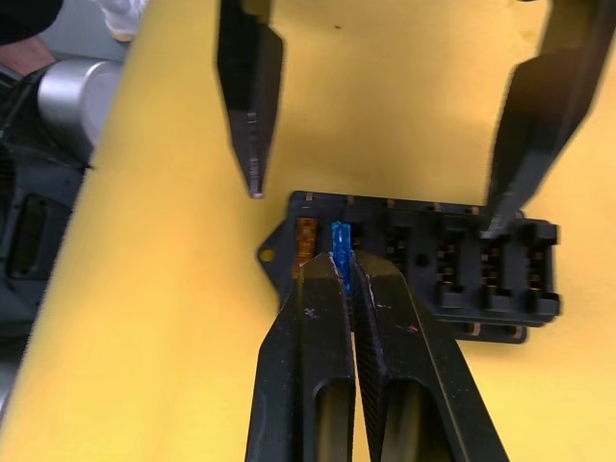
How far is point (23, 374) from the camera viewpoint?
0.481ft

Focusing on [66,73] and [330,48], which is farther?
[66,73]

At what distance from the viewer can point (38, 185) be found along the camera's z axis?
10.56 inches

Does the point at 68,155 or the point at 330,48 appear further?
the point at 68,155

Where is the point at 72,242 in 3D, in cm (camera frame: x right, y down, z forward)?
(-10.1, 0.5, 15.7)

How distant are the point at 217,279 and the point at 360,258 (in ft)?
0.247

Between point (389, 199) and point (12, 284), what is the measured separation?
26.1cm

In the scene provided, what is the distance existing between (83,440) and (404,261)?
0.449 feet

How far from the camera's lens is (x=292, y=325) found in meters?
0.068

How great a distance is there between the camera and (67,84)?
0.984 feet

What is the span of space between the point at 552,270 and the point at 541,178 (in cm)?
4.6

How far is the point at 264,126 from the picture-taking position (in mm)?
111

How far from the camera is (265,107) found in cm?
10.9

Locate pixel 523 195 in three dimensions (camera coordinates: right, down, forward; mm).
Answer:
(56, -9, 100)

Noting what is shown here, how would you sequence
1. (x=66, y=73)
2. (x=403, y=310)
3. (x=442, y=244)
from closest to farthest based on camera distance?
1. (x=403, y=310)
2. (x=442, y=244)
3. (x=66, y=73)

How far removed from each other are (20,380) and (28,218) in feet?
0.496

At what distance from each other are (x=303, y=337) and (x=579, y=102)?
8.6 centimetres

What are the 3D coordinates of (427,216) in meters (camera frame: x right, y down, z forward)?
(0.040, -0.005, 0.133)

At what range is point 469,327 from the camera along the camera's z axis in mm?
136

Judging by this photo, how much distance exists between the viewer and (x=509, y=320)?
12.7cm

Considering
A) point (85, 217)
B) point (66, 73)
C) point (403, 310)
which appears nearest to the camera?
point (403, 310)

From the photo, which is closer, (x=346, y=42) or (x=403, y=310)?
(x=403, y=310)

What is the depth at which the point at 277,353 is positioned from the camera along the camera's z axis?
0.063m
